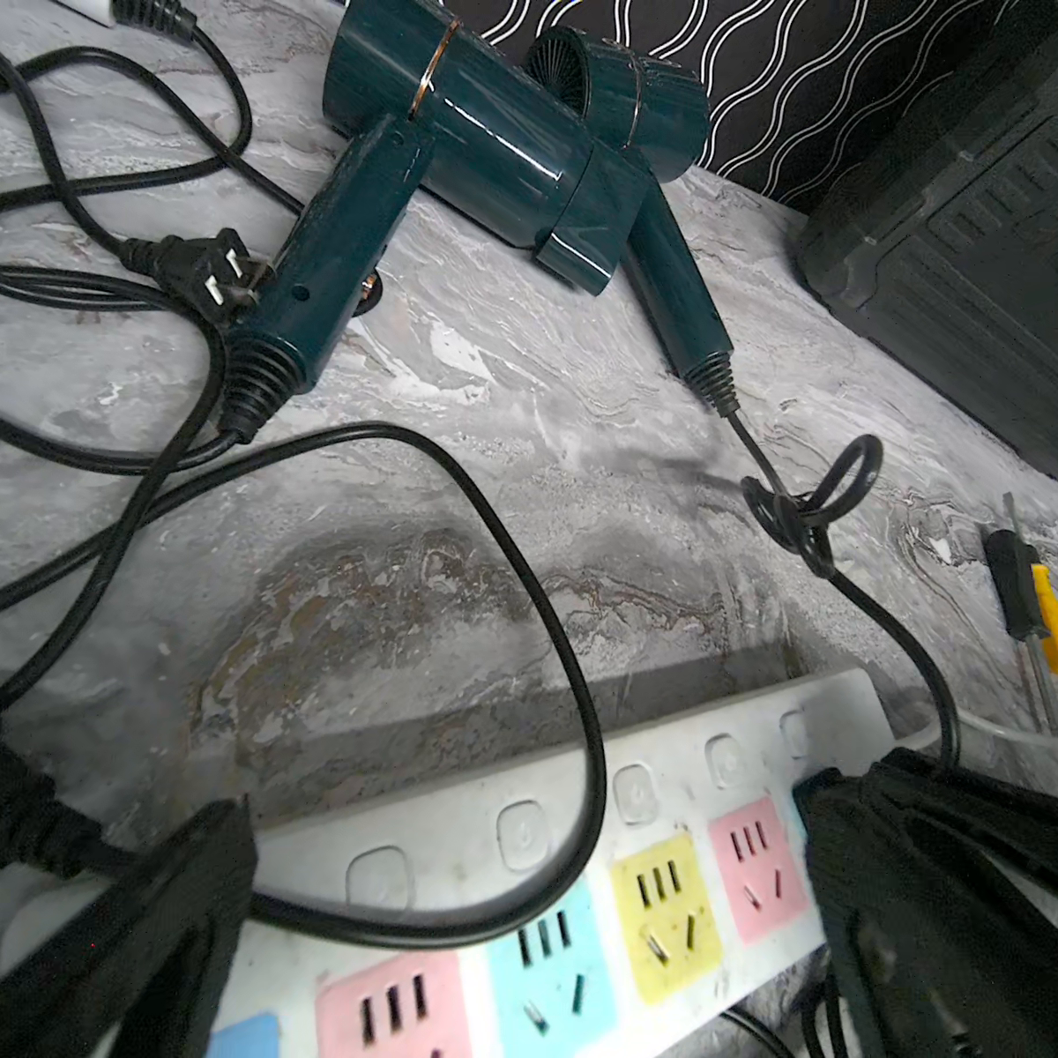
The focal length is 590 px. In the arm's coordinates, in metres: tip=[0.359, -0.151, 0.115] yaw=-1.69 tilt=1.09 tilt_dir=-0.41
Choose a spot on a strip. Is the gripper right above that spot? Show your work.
Strip: at (434, 852)
Spot straight below the gripper: (396, 852)
Gap right in the picture: about 0.010 m
Gap up in the picture: about 0.000 m
Picture right, in the arm's axes = (cos(yaw), sin(yaw)) = (cos(-1.69), sin(-1.69)) = (-0.119, -0.993)
Picture up, in the arm's axes = (-sin(yaw), cos(yaw)) = (0.993, -0.119)
Move = gap right * picture right + gap up * picture up = 0.010 * (-0.119, -0.993) + 0.000 * (0.993, -0.119) = (-0.001, -0.010) m
Goal = tip + move = (0.359, -0.151) + (-0.001, -0.010) = (0.358, -0.161) m
Length of the move = sqrt((-0.001)^2 + (-0.010)^2) = 0.010 m
Lined up (within 0.02 m)? 0.010 < 0.02, so yes
